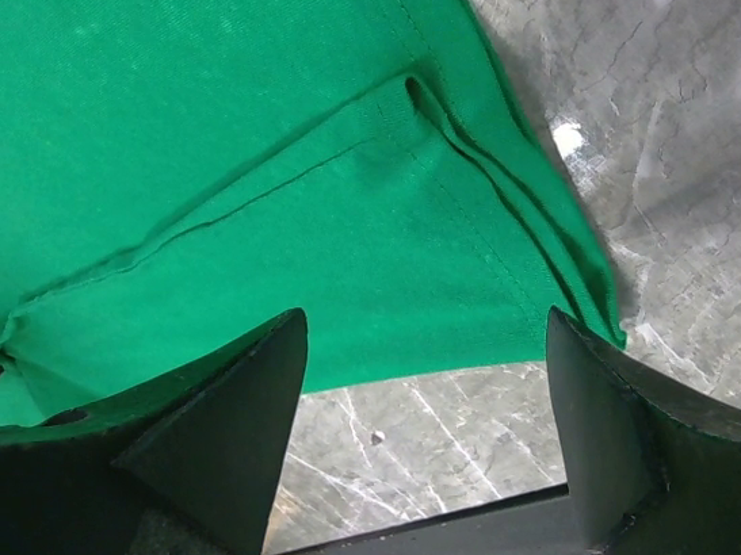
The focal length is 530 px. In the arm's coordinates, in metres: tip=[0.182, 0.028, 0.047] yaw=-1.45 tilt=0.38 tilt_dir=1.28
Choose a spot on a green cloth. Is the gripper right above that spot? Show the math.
Green cloth: pixel (259, 126)
Where the gripper would land: (465, 244)
Gap right in the picture ≈ -0.071 m
Gap up in the picture ≈ 0.030 m
Picture right, in the arm's axes = (cos(yaw), sin(yaw)) = (cos(-1.45), sin(-1.45)) = (0.121, -0.993)
Picture up, in the arm's axes = (-sin(yaw), cos(yaw)) = (0.993, 0.121)
Move = gap right * picture right + gap up * picture up = -0.071 * (0.121, -0.993) + 0.030 * (0.993, 0.121) = (0.021, 0.074) m
Goal = tip + move = (0.182, 0.028) + (0.021, 0.074) = (0.203, 0.102) m
Distance to move = sqrt(0.021^2 + 0.074^2) = 0.077 m
Lined up (within 0.02 m)? 0.077 >= 0.02, so no
